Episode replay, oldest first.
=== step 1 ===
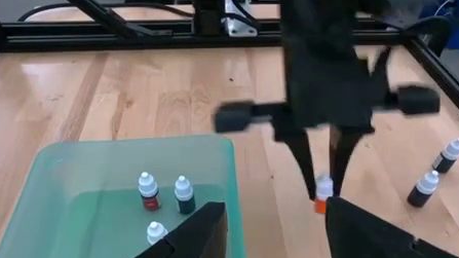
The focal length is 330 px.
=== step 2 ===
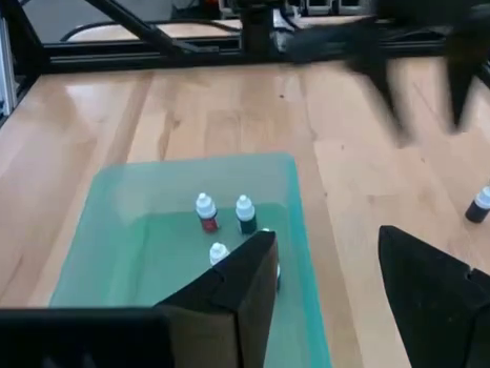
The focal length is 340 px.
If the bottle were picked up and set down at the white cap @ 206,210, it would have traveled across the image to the left.
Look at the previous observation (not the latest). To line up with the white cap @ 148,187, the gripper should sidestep left.
